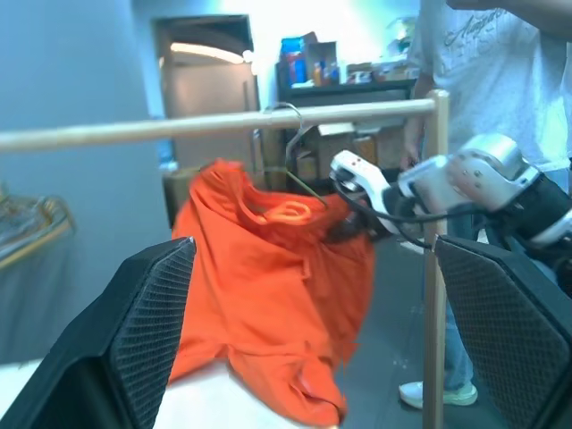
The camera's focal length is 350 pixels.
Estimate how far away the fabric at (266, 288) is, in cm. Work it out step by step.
Actual span ≈ 24.7 cm
Edge pixels: (245, 383), (287, 194)
Apparent span = √((287 − 245)² + (383 − 194)²) = 194 px
Distance = focal length × actual span ÷ apparent span = 350 × 24.7 ÷ 194 = 44.6 cm
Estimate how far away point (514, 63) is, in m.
0.78
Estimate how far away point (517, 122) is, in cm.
78.5
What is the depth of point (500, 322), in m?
0.07
